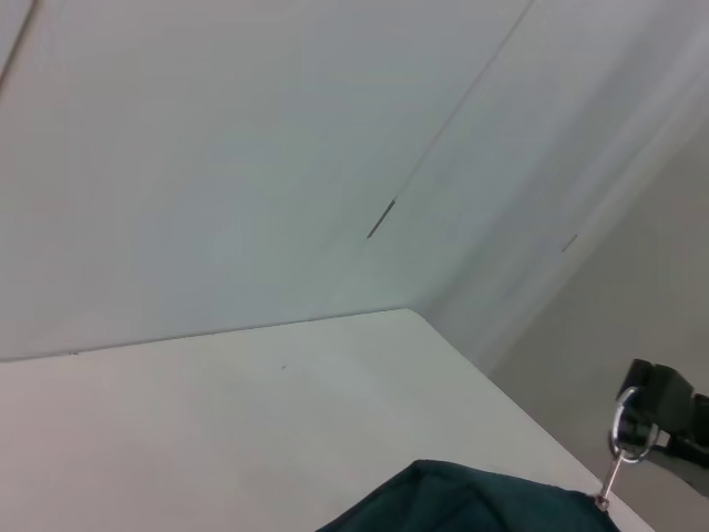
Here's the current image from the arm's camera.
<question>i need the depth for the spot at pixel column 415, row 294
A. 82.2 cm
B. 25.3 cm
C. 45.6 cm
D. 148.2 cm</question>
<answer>A</answer>
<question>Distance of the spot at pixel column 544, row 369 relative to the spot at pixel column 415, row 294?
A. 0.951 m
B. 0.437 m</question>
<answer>A</answer>
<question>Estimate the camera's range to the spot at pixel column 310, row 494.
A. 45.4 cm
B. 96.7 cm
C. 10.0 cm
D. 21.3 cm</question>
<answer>A</answer>
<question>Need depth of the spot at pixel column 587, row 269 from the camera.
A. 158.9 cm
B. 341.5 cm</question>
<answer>A</answer>
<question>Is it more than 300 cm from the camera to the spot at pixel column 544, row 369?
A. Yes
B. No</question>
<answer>B</answer>
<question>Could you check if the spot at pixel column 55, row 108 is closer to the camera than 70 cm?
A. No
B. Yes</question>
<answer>B</answer>
